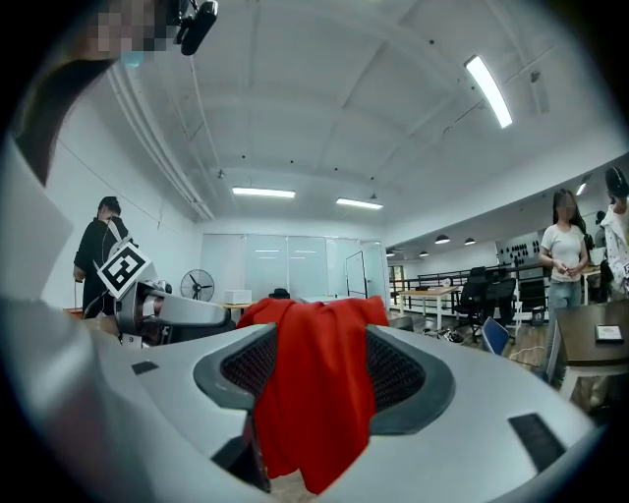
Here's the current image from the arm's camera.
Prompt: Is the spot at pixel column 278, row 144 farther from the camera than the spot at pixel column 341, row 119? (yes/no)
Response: yes

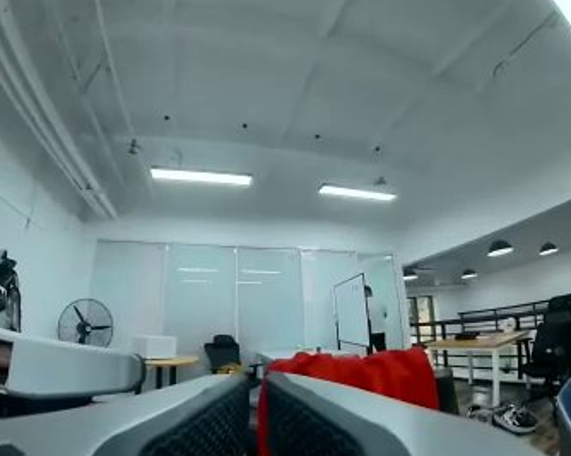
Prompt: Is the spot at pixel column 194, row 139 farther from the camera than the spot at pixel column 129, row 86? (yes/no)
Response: yes

